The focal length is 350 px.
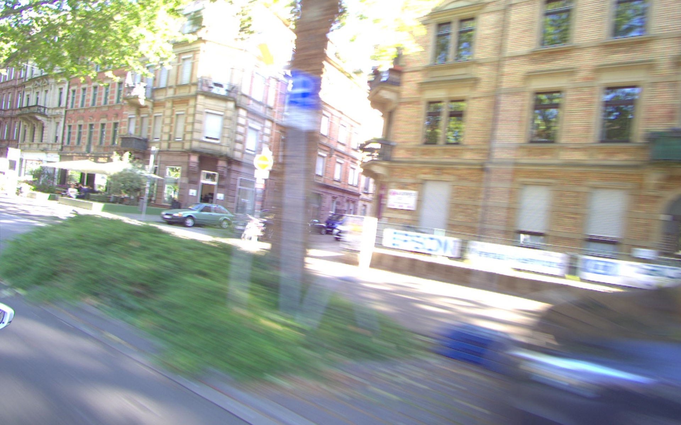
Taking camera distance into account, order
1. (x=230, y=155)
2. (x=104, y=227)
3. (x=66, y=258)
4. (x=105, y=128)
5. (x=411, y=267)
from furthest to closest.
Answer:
1. (x=105, y=128)
2. (x=230, y=155)
3. (x=411, y=267)
4. (x=104, y=227)
5. (x=66, y=258)

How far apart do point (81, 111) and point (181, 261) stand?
38861mm

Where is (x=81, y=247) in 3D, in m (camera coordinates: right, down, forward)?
(-4.03, 0.37, 5.43)

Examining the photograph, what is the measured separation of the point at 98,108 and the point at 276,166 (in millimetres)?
36730

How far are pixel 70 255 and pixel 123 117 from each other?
30605mm

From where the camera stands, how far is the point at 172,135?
2608 cm

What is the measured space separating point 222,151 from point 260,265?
71.4 feet

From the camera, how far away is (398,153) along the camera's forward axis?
1686cm

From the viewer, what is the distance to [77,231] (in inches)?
238

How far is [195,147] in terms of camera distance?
23.9m

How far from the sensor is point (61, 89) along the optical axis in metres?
37.0

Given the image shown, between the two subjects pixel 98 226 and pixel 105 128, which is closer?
pixel 98 226

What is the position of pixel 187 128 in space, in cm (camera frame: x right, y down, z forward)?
(-1108, -648, 2508)

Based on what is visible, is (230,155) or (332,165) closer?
(230,155)

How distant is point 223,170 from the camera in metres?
24.4

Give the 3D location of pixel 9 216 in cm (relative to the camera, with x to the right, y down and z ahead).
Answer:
(-1226, -21, 1291)

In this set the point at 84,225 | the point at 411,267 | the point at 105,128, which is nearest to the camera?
the point at 84,225

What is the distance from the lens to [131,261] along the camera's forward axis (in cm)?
502

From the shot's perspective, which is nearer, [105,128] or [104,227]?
[104,227]

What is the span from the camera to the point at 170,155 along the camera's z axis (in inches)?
1019

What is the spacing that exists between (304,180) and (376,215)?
1449cm

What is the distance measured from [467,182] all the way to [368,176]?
5.50 metres

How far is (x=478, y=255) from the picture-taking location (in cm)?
897
